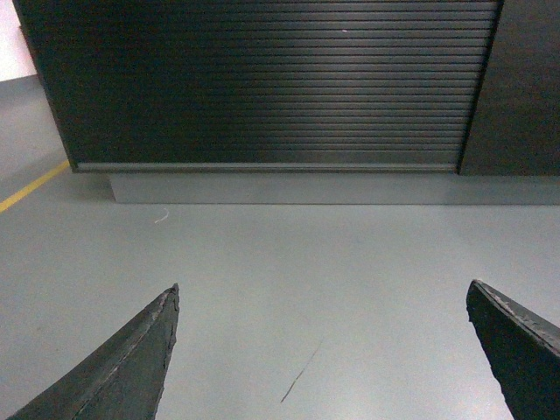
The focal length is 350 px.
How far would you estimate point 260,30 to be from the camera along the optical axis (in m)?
1.015

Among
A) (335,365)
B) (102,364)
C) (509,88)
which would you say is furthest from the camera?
(509,88)

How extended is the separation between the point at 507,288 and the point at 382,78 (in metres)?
0.695

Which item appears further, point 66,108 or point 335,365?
point 66,108

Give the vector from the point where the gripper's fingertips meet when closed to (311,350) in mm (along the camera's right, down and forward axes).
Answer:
(47, 285, 701)

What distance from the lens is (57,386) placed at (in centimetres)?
6.6

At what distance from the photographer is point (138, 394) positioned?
0.258 ft

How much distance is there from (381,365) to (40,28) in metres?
1.296

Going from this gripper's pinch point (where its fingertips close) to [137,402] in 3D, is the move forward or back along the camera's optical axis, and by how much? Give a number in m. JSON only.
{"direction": "back", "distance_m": 0.023}

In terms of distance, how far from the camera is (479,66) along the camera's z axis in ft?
3.306

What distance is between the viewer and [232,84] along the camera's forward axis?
1.097 metres

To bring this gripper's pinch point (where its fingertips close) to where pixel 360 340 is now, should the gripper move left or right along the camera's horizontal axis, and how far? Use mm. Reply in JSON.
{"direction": "right", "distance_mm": 161}

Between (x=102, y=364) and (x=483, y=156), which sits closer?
(x=102, y=364)

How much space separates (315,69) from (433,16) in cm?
35.1

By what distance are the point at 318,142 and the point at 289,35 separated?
0.332m

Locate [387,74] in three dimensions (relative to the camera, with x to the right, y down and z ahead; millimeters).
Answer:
(298, -425, 1050)

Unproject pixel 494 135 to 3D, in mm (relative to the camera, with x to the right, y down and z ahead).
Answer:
(660, -259, 1116)

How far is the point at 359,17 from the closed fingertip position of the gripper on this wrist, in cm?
107.0

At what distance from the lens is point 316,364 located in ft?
2.529

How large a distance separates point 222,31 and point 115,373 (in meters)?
1.112

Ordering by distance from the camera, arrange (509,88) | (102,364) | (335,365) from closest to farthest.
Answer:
(102,364), (335,365), (509,88)

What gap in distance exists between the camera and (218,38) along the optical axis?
1.029m

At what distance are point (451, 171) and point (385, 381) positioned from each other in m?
0.781

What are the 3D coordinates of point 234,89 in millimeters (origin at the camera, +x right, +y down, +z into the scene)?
(-166, -399, 1103)

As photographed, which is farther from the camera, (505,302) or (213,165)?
(213,165)

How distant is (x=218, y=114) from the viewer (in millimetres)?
1138

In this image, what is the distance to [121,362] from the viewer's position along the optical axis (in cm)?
7.2
